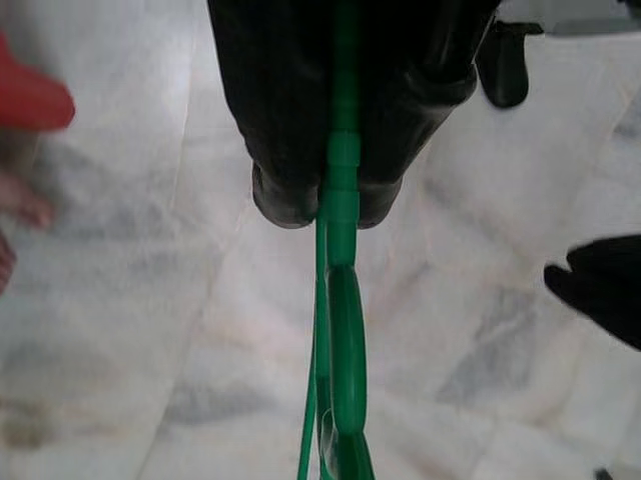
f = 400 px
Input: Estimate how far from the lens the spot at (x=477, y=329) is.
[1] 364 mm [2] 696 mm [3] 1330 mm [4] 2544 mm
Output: 2
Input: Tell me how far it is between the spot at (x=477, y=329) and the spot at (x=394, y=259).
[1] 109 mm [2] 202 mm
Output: 2
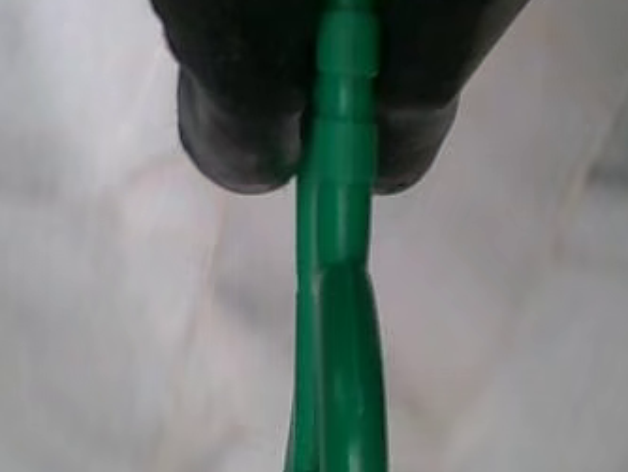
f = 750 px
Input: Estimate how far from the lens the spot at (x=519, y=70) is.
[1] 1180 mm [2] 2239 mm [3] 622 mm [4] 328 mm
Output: 3
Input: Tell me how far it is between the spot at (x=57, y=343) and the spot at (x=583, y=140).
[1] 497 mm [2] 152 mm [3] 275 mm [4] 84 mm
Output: 1
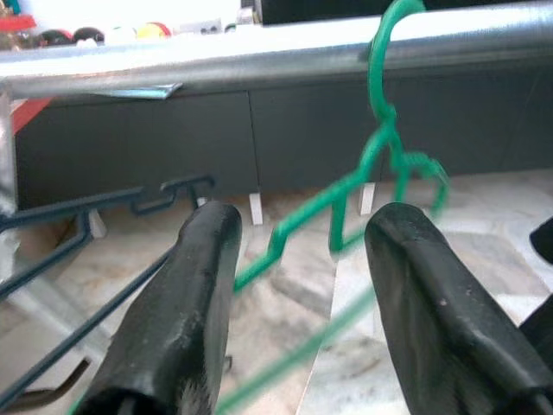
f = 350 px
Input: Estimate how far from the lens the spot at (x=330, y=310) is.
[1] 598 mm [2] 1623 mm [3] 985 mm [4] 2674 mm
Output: 3
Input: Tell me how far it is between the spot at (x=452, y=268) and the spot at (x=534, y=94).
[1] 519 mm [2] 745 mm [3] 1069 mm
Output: 3
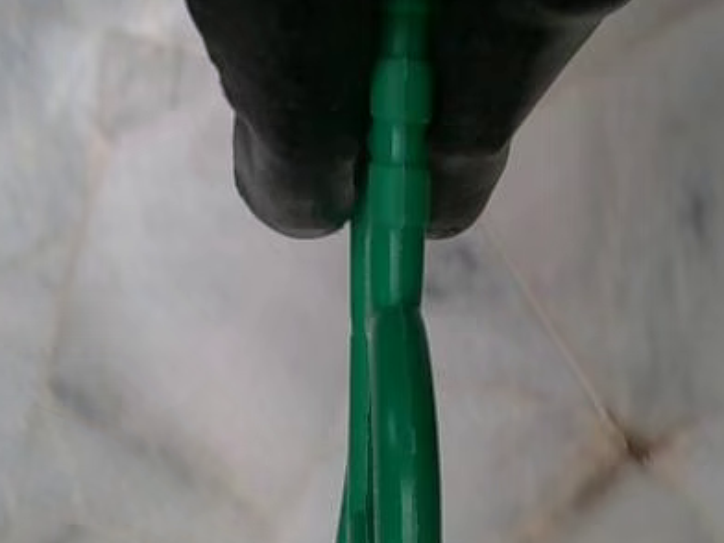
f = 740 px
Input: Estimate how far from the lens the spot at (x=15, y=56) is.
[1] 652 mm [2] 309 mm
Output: 1
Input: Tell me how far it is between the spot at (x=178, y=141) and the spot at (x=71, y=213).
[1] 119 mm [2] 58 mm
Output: 1
